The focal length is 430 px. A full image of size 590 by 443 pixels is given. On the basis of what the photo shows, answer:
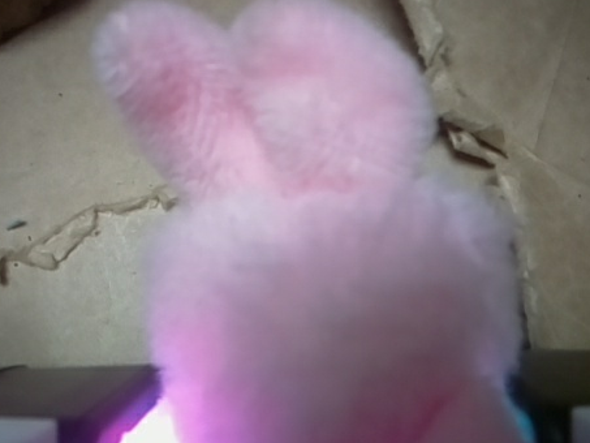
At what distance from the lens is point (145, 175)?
2.71 inches

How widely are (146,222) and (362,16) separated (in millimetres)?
55

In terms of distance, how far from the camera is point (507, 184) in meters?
0.075

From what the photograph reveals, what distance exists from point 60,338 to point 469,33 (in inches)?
3.49

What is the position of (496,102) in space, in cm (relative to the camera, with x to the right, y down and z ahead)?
(3.7, -2.2, 7.8)

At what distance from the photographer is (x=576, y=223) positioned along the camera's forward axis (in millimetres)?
75

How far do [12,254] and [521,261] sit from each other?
85 mm

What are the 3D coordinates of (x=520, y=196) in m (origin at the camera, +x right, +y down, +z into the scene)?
(0.040, -0.005, 0.075)

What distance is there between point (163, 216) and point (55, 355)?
2.8cm

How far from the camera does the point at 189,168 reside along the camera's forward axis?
64 millimetres

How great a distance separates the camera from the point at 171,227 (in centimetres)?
6.4

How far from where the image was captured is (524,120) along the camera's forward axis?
78 mm

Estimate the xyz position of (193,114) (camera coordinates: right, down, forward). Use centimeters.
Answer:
(-1.5, -1.6, 6.5)

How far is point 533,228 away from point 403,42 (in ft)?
0.136

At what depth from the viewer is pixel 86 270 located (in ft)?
0.224

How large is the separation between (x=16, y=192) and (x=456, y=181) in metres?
0.075

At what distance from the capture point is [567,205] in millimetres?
75

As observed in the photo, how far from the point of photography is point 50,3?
7.9 centimetres
